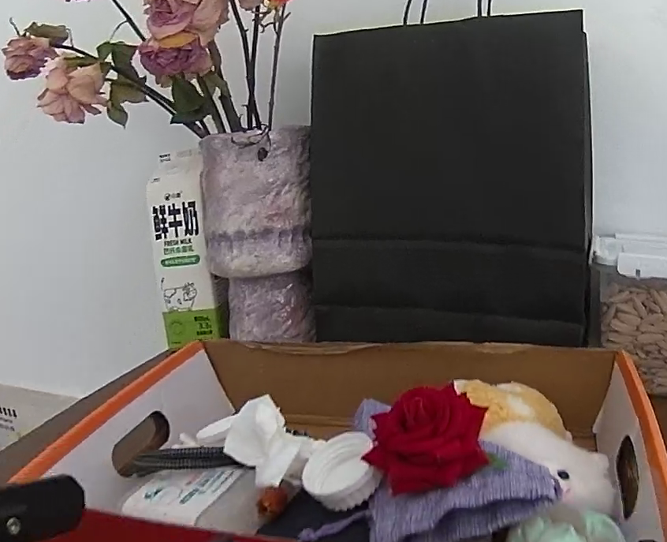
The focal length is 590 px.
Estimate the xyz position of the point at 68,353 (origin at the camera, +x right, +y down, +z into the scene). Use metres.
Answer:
(-0.483, 0.122, 0.978)

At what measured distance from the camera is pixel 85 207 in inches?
34.48

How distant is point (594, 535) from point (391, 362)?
0.767ft

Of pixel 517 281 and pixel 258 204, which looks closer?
pixel 517 281

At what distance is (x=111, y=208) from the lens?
0.849m

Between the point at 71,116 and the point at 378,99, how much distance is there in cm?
30.3

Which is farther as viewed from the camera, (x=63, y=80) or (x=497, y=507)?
(x=63, y=80)

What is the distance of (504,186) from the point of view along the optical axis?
47.0 centimetres

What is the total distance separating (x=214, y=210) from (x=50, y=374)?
0.644m

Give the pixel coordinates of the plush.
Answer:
(561,466)

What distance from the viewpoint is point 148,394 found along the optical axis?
0.396 meters

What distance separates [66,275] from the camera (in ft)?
3.061

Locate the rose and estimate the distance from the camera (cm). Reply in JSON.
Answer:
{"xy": [431, 439], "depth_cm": 25.0}

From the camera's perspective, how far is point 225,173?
579 millimetres

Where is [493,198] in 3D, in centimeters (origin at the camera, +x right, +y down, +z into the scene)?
(13.0, -6.4, 47.8)

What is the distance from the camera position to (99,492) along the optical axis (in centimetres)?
32.3

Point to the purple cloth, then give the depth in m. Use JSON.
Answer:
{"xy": [459, 506], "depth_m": 0.224}

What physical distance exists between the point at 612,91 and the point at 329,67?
270 mm

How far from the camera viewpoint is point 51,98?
1.733 feet

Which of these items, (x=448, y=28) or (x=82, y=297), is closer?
(x=448, y=28)
